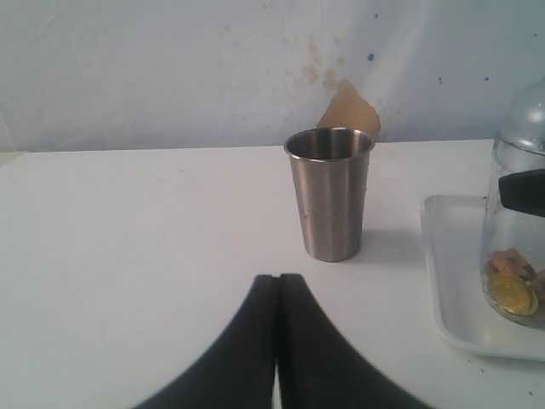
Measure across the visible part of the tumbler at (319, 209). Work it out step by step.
Actual size ~ 13.3 cm
Endpoints: (313, 256), (331, 128)
Size in the image = sqrt((331 - 313)**2 + (256 - 128)**2) = 129 px
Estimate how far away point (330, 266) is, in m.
0.425
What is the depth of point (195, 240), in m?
0.489
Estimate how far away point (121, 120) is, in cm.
79.8
